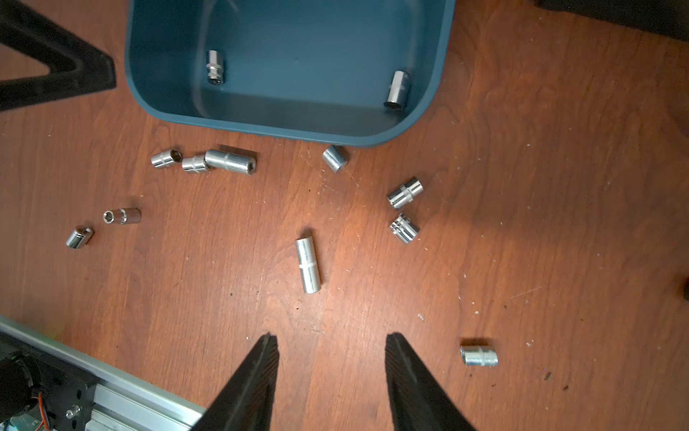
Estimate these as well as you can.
To be in line with the small chrome socket near (123, 216), the fingertips should slide 225 millimeters to the left.
The small chrome socket near (123, 216) lies ahead of the gripper tips, along the gripper axis, by 161 millimeters.
